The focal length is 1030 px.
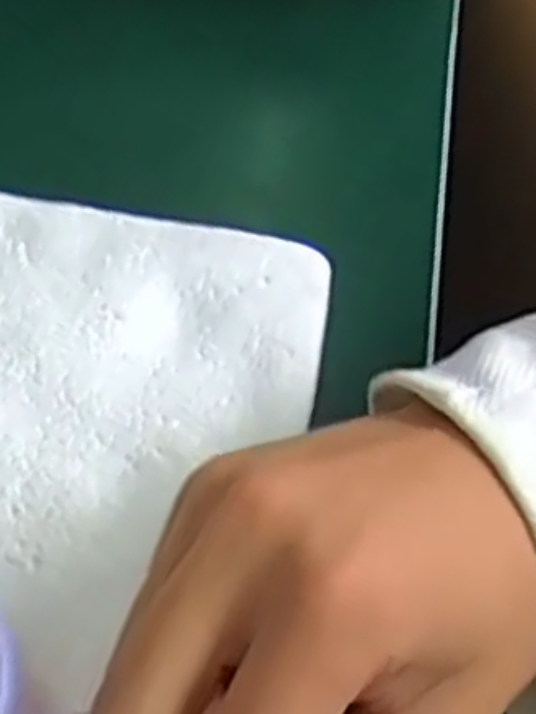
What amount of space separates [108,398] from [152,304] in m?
0.038

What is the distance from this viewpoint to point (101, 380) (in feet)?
1.047

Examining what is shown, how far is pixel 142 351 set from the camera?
1.068 ft

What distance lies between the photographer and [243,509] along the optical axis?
20.9 cm

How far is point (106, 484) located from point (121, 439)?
0.015 meters

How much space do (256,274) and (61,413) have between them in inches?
3.17

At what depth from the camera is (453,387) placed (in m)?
0.253

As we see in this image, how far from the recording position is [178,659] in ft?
0.657

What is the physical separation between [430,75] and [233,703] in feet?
1.077

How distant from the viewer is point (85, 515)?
299 mm

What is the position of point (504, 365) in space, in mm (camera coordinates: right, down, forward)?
(56, 2, 258)

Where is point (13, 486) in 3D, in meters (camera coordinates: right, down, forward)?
(-0.076, 0.039, 0.300)

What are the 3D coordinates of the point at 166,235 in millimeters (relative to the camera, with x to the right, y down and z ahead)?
(-35, -42, 351)

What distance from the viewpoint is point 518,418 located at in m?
0.243

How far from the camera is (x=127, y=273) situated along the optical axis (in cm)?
34.0

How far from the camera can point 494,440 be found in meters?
0.239

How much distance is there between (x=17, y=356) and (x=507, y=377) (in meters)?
0.153

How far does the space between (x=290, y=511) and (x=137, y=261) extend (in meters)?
0.158
